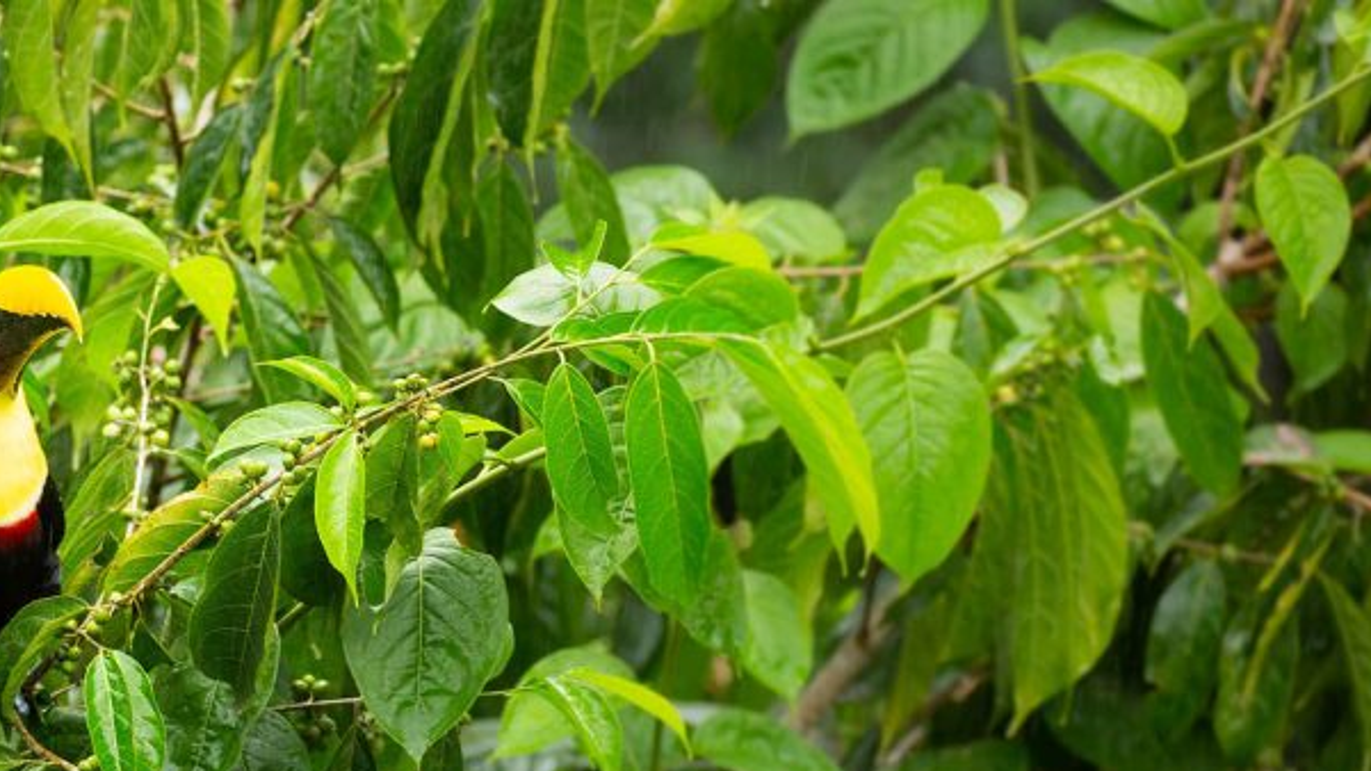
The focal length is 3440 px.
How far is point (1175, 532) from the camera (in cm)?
386.1
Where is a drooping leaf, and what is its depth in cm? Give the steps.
Location: (430, 642)
Edges: (388, 733), (471, 550)
Span in the image = sqrt((471 - 388)**2 + (733 - 550)**2) = 201 px
Actual span ~ 14.8 cm
Distance from the camera = focal length * actual span / span in the image = 3440 * 14.8 / 201 = 253.3 cm
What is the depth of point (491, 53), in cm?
302.2
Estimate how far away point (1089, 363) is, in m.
3.414
